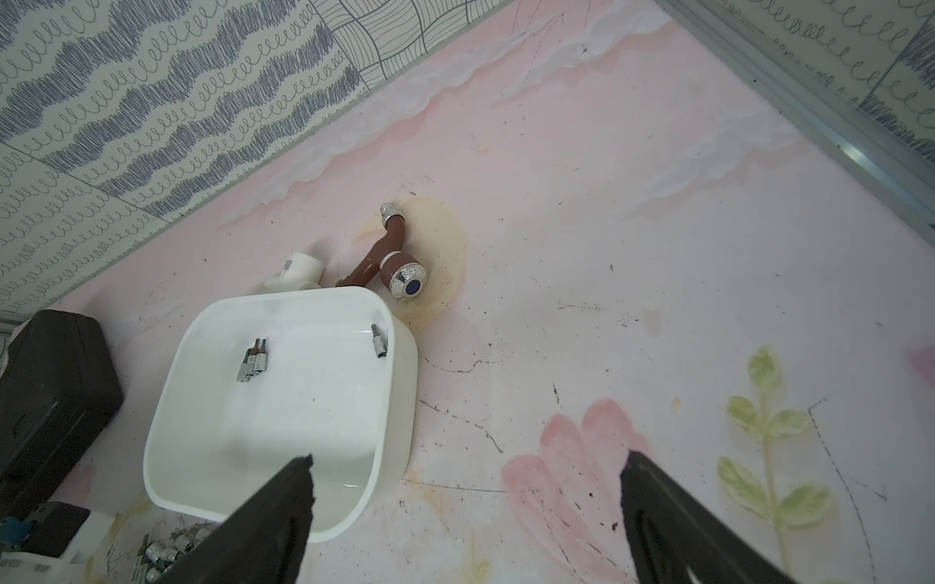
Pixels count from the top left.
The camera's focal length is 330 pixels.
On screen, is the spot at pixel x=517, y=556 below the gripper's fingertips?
yes
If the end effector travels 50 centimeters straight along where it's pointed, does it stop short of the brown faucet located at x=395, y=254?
no
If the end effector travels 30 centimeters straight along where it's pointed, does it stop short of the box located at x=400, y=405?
no
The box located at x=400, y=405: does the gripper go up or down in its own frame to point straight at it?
down
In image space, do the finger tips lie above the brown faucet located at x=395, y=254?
no
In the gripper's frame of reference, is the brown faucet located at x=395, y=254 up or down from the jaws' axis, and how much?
down 2.5 centimeters
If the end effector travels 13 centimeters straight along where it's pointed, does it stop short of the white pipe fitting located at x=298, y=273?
yes
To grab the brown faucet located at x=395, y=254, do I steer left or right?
left
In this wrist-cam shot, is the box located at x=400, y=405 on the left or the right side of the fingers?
left
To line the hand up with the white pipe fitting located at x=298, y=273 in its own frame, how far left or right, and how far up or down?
left 17.5 centimeters, down 5.5 centimeters
